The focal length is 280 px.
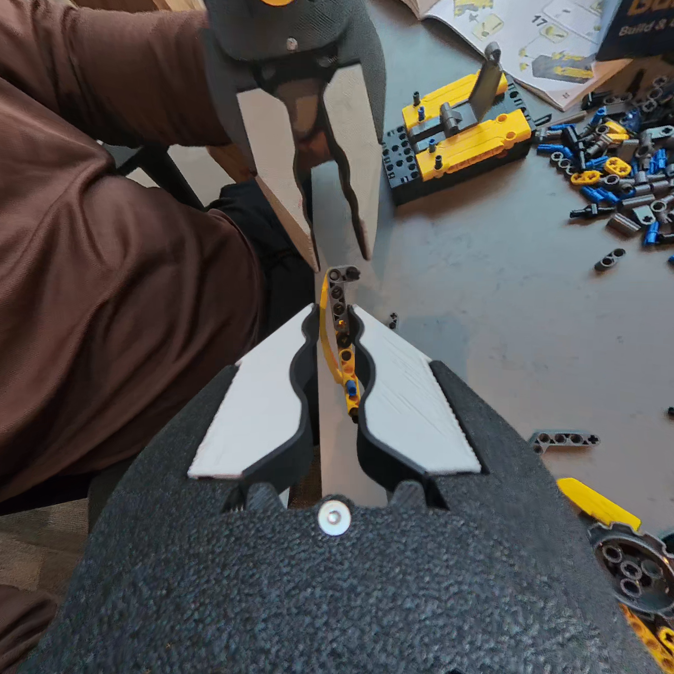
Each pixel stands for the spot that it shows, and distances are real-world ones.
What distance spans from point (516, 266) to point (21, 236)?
398mm

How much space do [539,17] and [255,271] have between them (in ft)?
1.200

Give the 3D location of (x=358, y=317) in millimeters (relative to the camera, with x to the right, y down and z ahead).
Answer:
(9, -9, 123)

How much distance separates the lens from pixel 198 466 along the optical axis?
0.210 ft

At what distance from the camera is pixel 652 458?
0.161 meters

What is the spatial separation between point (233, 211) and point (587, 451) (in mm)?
494

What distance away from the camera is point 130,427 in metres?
0.303

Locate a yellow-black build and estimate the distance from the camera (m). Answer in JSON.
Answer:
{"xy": [463, 135], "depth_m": 0.207}

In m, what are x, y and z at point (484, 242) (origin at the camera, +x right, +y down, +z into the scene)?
(0.114, -0.073, 0.218)

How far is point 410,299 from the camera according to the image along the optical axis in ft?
0.747

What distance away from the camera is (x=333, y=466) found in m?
0.220

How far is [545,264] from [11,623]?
444mm

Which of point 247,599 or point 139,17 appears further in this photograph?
point 139,17

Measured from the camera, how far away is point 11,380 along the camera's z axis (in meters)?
0.223

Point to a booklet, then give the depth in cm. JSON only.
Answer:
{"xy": [510, 36], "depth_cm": 24.1}

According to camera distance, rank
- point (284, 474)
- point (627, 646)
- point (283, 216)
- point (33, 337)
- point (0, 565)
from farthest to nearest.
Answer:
1. point (0, 565)
2. point (33, 337)
3. point (283, 216)
4. point (284, 474)
5. point (627, 646)

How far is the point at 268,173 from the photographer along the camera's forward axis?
0.526 ft

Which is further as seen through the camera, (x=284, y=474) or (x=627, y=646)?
(x=284, y=474)

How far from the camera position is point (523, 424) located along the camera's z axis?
185mm
